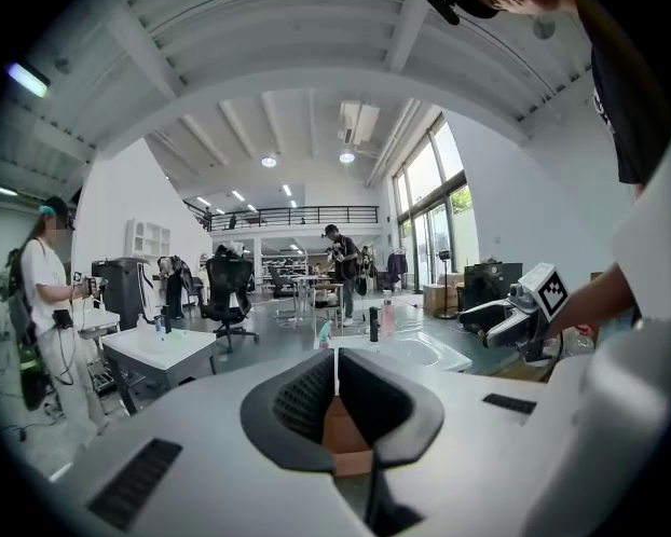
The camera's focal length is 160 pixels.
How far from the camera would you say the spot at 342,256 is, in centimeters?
251 cm

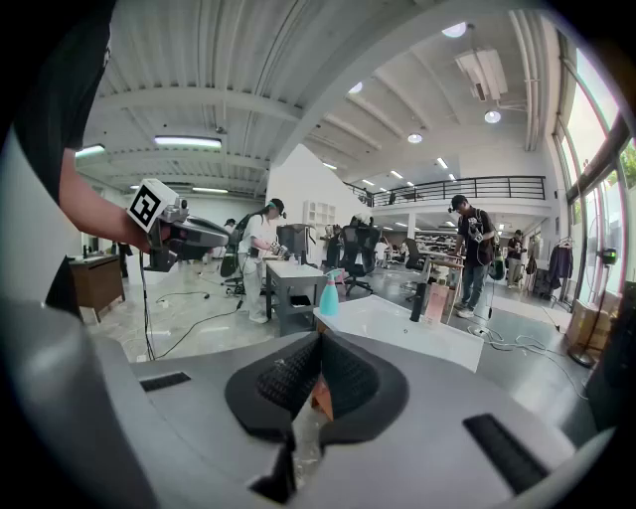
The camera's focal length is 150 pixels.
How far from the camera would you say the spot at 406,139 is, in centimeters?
572 cm

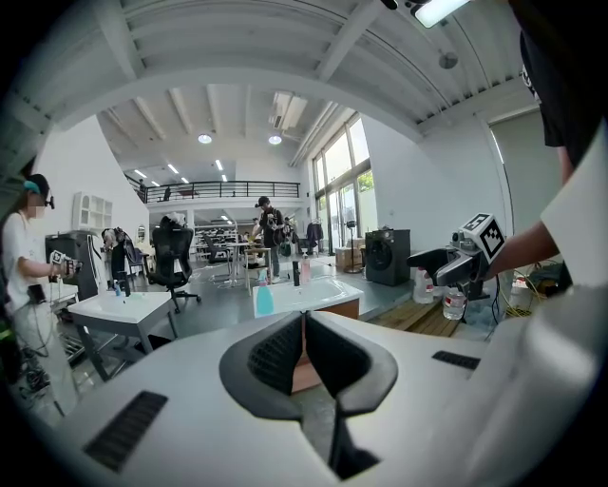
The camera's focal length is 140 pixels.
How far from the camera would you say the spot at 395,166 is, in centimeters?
251 cm

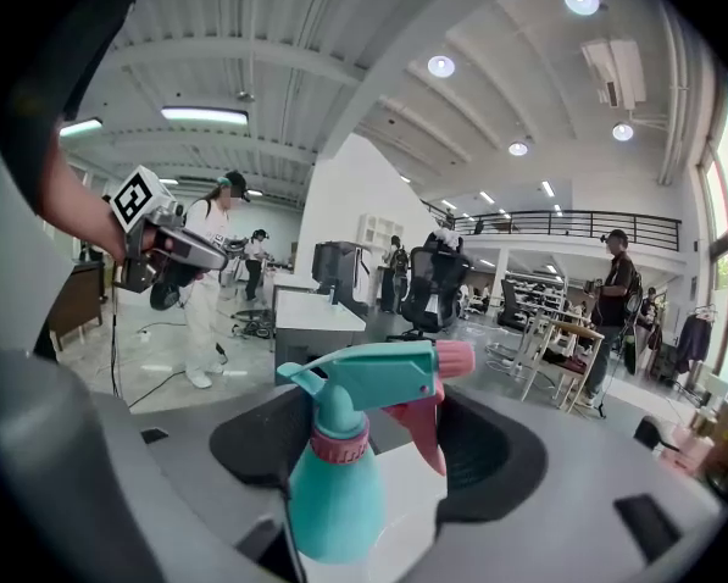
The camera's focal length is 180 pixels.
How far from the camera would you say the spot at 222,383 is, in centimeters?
123 cm

